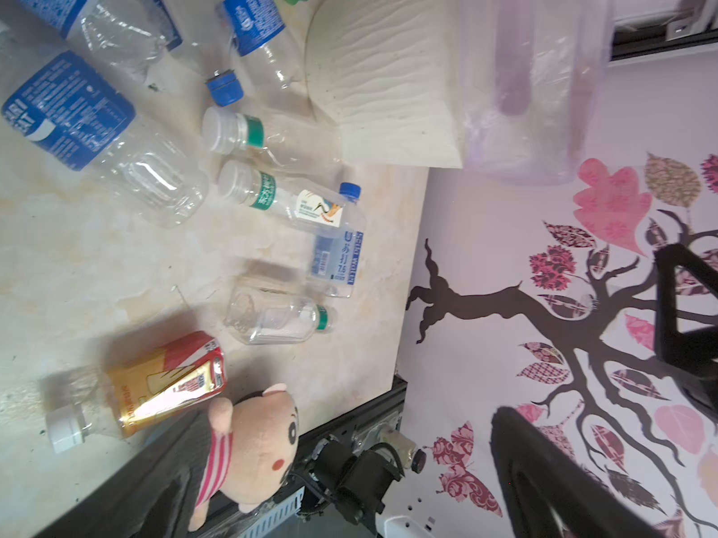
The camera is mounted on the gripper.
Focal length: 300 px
From the viewpoint of this shot, is point (49, 77) under 10 cm away? (yes/no)
no

What distance separates point (498, 255) from point (558, 316) in cm?
~15.8 cm

So how far away from us is point (488, 352) in this picture in cm?
~69.0 cm

is point (498, 255) more distant from the lens than point (616, 392)
(yes/no)
yes

What's the camera depth reading for point (558, 316) in cm?
~61.5 cm

